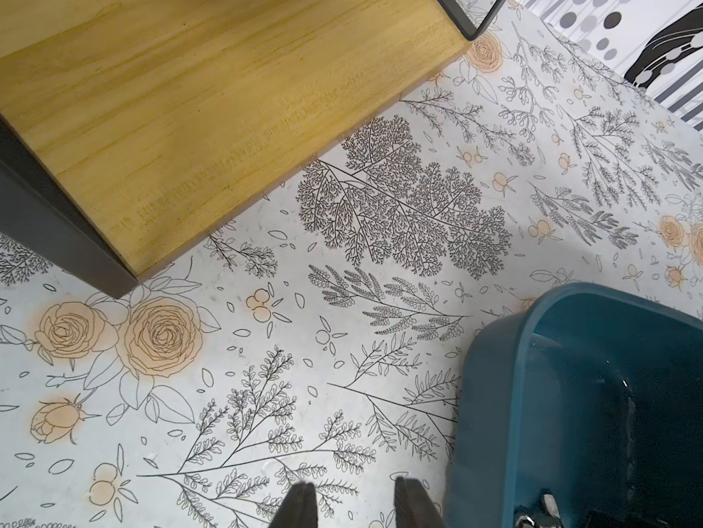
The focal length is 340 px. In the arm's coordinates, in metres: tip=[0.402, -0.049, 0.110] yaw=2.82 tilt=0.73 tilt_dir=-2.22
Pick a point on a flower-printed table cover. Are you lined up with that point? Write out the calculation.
Flower-printed table cover: pixel (88, 439)
Where the gripper would land if lowered straight down: (298, 437)
Error right in the picture ≈ -0.099 m
Error up in the picture ≈ 0.004 m
Picture right, in the arm's axes = (cos(yaw), sin(yaw)) = (cos(2.82), sin(2.82)) = (-0.949, 0.316)
Picture up, in the arm's axes = (-sin(yaw), cos(yaw)) = (-0.316, -0.949)
Move = error right × picture right + error up × picture up = -0.099 × (-0.949, 0.316) + 0.004 × (-0.316, -0.949) = (0.093, -0.035) m
Goal = tip + move = (0.402, -0.049) + (0.093, -0.035) = (0.495, -0.084) m
Distance to move = √(0.093² + (-0.035)²) = 0.099 m
Lined up (within 0.02 m)? 0.099 ≥ 0.02, so no
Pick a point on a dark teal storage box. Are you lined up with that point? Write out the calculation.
Dark teal storage box: pixel (606, 409)
Where the gripper would land if lowered straight down: (298, 437)
Error right in the picture ≈ 0.218 m
Error up in the picture ≈ 0.008 m
Picture right, in the arm's axes = (cos(yaw), sin(yaw)) = (cos(2.82), sin(2.82)) = (-0.949, 0.316)
Picture up, in the arm's axes = (-sin(yaw), cos(yaw)) = (-0.316, -0.949)
Move = error right × picture right + error up × picture up = 0.218 × (-0.949, 0.316) + 0.008 × (-0.316, -0.949) = (-0.209, 0.061) m
Goal = tip + move = (0.402, -0.049) + (-0.209, 0.061) = (0.193, 0.012) m
Distance to move = √((-0.209)² + 0.061²) = 0.218 m
Lined up (within 0.02 m)? 0.218 ≥ 0.02, so no
